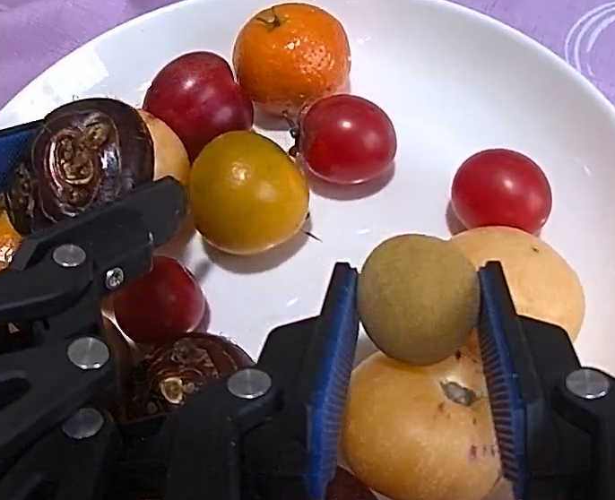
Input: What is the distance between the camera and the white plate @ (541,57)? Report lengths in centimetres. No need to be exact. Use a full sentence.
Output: From where the picture was taken, the white plate @ (541,57) is about 18 centimetres away.
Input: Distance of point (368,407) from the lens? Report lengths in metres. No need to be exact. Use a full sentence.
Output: Point (368,407) is at a depth of 0.12 metres.
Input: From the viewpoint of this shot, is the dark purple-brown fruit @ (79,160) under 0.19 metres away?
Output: yes
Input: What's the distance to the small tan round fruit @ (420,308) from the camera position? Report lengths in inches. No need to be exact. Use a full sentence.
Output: Relative to the camera, the small tan round fruit @ (420,308) sits at a depth of 4 inches.
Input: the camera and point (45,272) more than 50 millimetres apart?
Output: yes
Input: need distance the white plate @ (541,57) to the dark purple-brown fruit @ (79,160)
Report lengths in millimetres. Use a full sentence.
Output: distance from the white plate @ (541,57) to the dark purple-brown fruit @ (79,160) is roughly 161 millimetres
